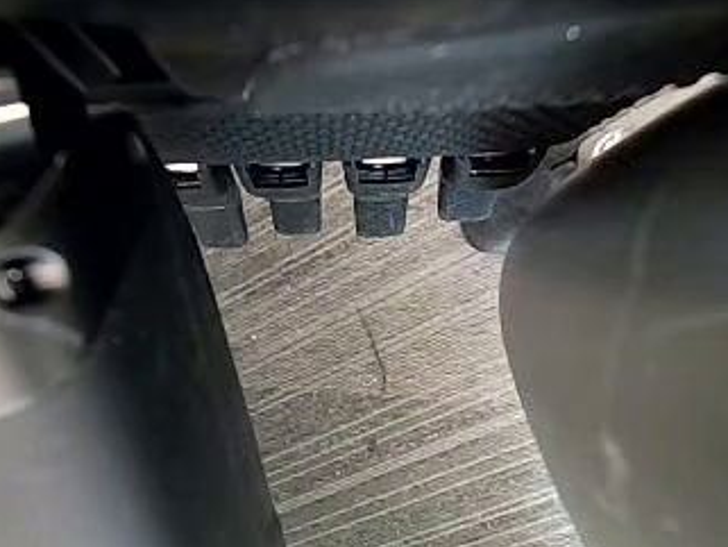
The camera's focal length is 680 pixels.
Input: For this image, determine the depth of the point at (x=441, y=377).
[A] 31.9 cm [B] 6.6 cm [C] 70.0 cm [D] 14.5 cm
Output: C
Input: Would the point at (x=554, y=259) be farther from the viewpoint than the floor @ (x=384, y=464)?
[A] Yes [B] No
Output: B
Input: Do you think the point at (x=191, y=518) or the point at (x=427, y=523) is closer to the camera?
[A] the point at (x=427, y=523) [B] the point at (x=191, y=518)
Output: B
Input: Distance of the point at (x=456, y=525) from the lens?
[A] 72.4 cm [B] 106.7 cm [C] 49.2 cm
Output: A
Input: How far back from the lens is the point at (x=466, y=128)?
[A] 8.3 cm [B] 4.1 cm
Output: A
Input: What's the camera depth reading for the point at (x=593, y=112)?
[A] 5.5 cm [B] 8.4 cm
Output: B
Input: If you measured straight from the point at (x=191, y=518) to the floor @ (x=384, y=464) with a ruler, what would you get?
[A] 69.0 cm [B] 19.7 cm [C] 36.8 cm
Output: A
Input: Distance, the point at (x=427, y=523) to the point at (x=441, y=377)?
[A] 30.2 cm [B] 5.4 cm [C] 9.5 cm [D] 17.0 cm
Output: D
